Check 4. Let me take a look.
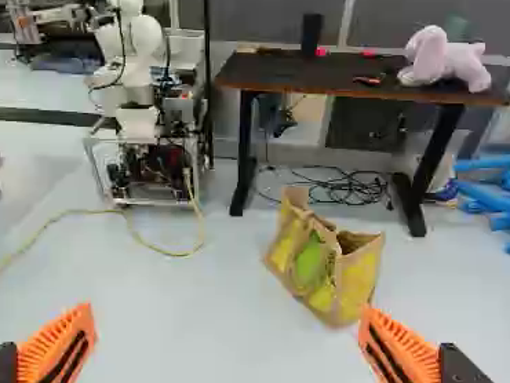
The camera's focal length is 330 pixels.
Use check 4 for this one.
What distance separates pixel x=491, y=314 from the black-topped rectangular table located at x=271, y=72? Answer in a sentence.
The 3D distance between pixel x=491, y=314 and the black-topped rectangular table located at x=271, y=72 comes to 1.27 metres.

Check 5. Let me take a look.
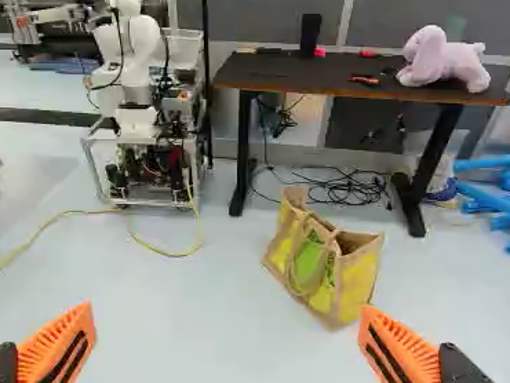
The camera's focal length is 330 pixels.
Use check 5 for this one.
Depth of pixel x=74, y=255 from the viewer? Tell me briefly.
Along the camera's viewing axis, pixel x=74, y=255 is 1.39 metres out.

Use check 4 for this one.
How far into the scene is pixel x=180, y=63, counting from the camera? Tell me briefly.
The depth of pixel x=180, y=63 is 1.61 metres.

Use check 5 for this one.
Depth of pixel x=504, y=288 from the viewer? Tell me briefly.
Looking through the camera, pixel x=504, y=288 is about 1.36 metres away.

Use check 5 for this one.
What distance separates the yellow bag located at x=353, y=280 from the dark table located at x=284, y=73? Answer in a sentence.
The 3D distance between the yellow bag located at x=353, y=280 and the dark table located at x=284, y=73 comes to 0.87 metres.

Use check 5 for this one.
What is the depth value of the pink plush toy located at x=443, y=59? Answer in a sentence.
The image puts the pink plush toy located at x=443, y=59 at a depth of 1.30 metres.

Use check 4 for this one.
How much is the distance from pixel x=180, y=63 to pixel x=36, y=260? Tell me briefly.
Pixel x=180, y=63 and pixel x=36, y=260 sit about 1.10 metres from each other.

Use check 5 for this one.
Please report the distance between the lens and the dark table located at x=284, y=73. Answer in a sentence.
The camera's distance to the dark table located at x=284, y=73 comes out to 1.45 metres.

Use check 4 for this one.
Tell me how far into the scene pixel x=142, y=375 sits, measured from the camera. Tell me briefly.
Pixel x=142, y=375 sits 0.95 metres from the camera.

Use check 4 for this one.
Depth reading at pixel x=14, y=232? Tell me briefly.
The depth of pixel x=14, y=232 is 1.49 metres.

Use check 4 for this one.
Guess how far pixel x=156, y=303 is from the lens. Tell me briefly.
The distance between the lens and pixel x=156, y=303 is 1.19 metres.

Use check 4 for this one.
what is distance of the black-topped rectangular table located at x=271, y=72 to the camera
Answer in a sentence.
The estimated depth of the black-topped rectangular table located at x=271, y=72 from the camera is 1.46 metres.

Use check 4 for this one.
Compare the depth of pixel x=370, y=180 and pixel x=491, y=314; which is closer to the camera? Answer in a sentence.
Comparing how far pixel x=370, y=180 and pixel x=491, y=314 are from the camera, the nearer is pixel x=491, y=314.

